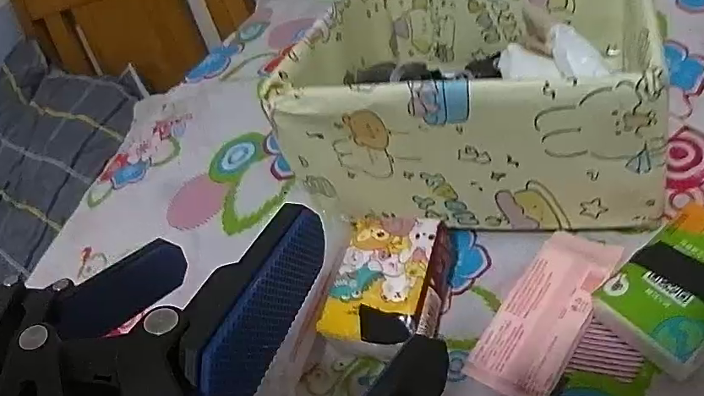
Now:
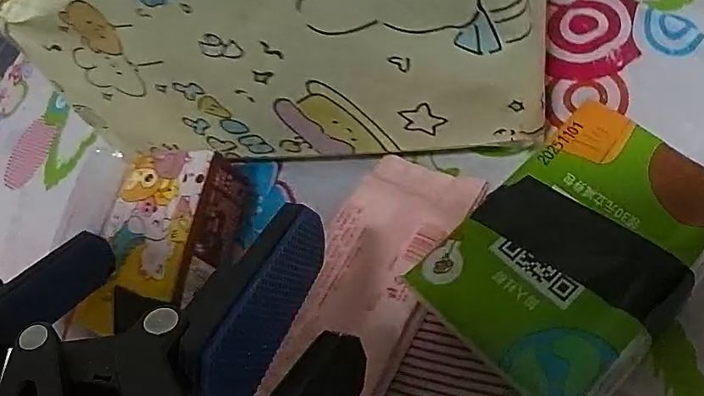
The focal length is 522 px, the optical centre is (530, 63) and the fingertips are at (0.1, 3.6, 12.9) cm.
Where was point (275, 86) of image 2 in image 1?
[503, 182]
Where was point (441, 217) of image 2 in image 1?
[600, 266]
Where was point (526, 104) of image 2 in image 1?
[656, 202]
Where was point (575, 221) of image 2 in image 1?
[687, 264]
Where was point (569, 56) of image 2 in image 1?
[671, 174]
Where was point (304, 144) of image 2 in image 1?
[505, 220]
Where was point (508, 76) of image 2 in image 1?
[650, 185]
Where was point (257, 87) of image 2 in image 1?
[489, 182]
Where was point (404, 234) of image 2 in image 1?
[579, 275]
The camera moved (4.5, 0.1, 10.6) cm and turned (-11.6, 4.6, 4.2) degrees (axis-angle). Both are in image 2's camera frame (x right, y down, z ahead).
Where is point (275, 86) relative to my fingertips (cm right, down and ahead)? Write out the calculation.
In image 1: (503, 182)
Lens distortion: too large to triangulate
Depth: about 14.0 cm
Right of the camera: about -7.5 cm
Down from the camera: about 0.7 cm
From the fingertips = (right, down, depth) - fingertips = (-7.5, 0.7, 14.0) - (0.1, 3.6, 12.9) = (-7.6, -2.9, 1.1) cm
Would closing now pinch that exact spot? no
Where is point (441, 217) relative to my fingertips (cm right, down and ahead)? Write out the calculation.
In image 1: (600, 266)
Lens distortion: too large to triangulate
Depth: about 14.4 cm
Right of the camera: about -2.6 cm
Down from the camera: about 4.4 cm
From the fingertips = (right, down, depth) - fingertips = (-2.6, 4.4, 14.4) - (0.1, 3.6, 12.9) = (-2.7, 0.8, 1.5) cm
Would closing now pinch that exact spot? maybe
